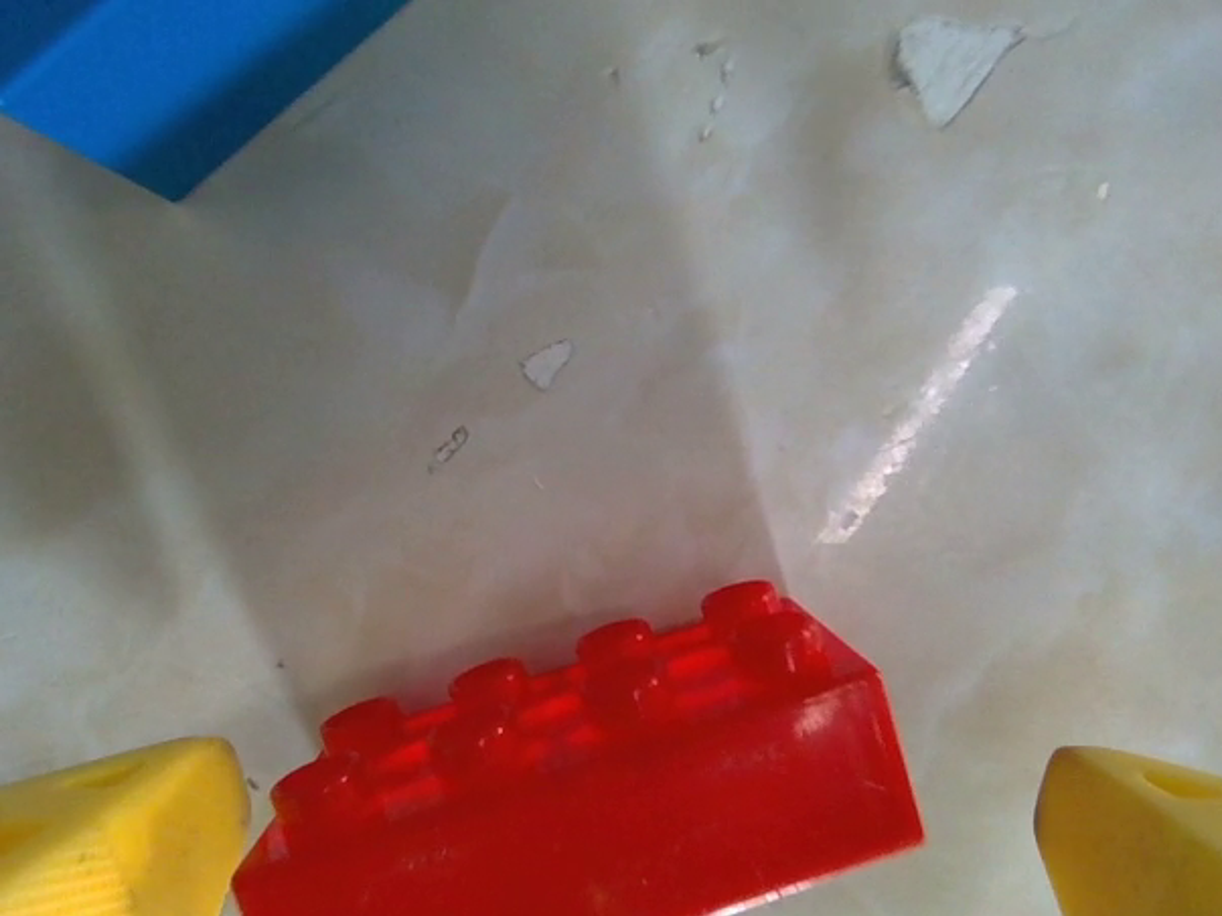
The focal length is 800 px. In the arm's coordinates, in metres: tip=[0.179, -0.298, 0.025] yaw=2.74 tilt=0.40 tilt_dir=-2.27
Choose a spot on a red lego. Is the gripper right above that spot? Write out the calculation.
Red lego: pixel (538, 821)
Where the gripper would land: (641, 783)
Error right in the picture: about -0.012 m
Error up in the picture: about 0.005 m, after correcting for the viewing angle (in raw pixels, the point is below the landing spot)
Picture right, in the arm's axes = (cos(yaw), sin(yaw)) = (cos(2.74), sin(2.74)) = (-0.920, 0.391)
Picture up, in the arm's axes = (-sin(yaw), cos(yaw)) = (-0.391, -0.920)
Move = error right * picture right + error up * picture up = -0.012 * (-0.920, 0.391) + 0.005 * (-0.391, -0.920) = (0.009, -0.009) m
New position = tip + move = (0.179, -0.298) + (0.009, -0.009) = (0.188, -0.307) m
Length of the move = sqrt(0.009^2 + (-0.009)^2) = 0.013 m
Lined up (within 0.02 m)? 0.013 < 0.02, so yes
